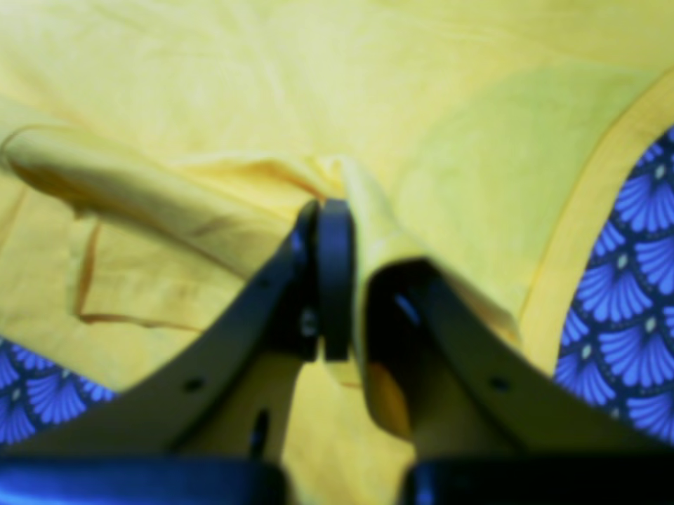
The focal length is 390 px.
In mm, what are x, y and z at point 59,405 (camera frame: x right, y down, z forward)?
(-131, 73, 186)

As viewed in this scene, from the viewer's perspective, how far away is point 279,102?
0.183 m

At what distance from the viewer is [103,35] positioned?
0.654ft

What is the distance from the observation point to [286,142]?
181mm

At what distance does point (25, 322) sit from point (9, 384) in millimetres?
31

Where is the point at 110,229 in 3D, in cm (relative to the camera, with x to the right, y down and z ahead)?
(-10.7, -1.1, 18.6)

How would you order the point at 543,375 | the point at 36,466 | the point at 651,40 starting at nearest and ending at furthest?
the point at 36,466, the point at 543,375, the point at 651,40

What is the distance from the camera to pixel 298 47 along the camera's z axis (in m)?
0.184

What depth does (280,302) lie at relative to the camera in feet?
0.263

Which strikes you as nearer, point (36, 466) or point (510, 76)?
point (36, 466)

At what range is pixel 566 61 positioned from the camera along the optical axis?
0.538ft

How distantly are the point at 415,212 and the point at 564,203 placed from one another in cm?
6.3

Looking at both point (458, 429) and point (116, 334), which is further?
point (116, 334)

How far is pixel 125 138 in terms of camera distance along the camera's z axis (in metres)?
0.193

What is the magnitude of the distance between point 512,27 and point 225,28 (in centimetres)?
13.5

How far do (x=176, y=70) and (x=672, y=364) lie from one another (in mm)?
257

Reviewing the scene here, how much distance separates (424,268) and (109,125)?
18.2 cm

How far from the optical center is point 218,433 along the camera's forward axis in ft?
0.183

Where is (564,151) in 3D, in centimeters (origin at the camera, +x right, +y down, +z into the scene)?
(9.8, -4.4, 16.1)

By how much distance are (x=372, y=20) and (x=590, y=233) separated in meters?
0.137

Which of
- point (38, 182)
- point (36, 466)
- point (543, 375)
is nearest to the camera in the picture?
point (36, 466)

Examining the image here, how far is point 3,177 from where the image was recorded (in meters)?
0.199

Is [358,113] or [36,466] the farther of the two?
[358,113]
